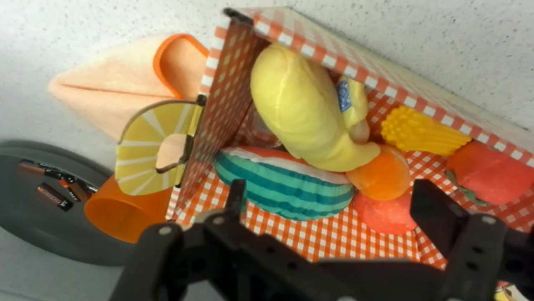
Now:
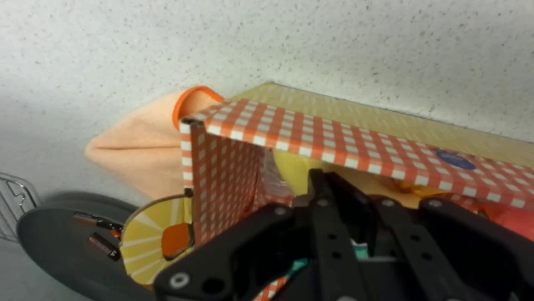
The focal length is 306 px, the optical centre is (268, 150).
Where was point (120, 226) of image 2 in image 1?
[69, 176]
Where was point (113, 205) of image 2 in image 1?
[61, 155]
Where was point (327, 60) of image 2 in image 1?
hidden
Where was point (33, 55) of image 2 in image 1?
out of view
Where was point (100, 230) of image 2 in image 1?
[48, 179]
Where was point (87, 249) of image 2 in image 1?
[35, 198]
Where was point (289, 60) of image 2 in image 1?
hidden
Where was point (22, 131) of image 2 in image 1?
out of view
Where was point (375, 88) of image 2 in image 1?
hidden
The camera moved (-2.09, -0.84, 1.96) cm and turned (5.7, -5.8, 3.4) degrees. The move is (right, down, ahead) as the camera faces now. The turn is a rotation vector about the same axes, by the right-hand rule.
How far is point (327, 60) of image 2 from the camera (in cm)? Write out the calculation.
In image 1: hidden, so can't triangulate
Depth ≈ 21.3 cm
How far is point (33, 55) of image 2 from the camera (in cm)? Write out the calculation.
In image 1: out of view, so can't triangulate
Depth ≈ 25.9 cm
